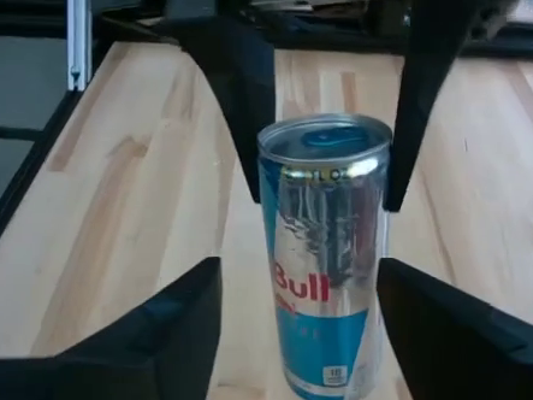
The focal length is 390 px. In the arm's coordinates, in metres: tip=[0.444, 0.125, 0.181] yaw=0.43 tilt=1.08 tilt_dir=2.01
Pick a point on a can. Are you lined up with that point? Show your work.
Can: pixel (325, 275)
Spot straight below the gripper: (297, 380)
Error right in the picture ≈ 0.009 m
Error up in the picture ≈ 0.021 m
Picture right, in the arm's axes = (cos(yaw), sin(yaw)) = (cos(0.43), sin(0.43)) = (0.909, 0.417)
Picture up, in the arm's axes = (-sin(yaw), cos(yaw)) = (-0.417, 0.909)
Move = error right * picture right + error up * picture up = 0.009 * (0.909, 0.417) + 0.021 * (-0.417, 0.909) = (-0.001, 0.023) m
Goal = tip + move = (0.444, 0.125) + (-0.001, 0.023) = (0.443, 0.148) m
Distance to move = sqrt((-0.001)^2 + 0.023^2) = 0.023 m
Lined up (within 0.02 m)? 0.023 >= 0.02, so no
